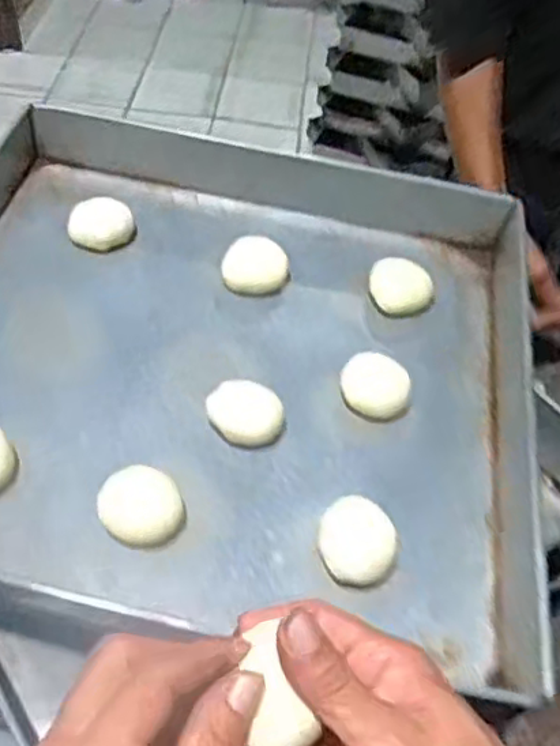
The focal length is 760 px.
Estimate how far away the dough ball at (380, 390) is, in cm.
58.1
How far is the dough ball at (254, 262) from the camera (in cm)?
66.5
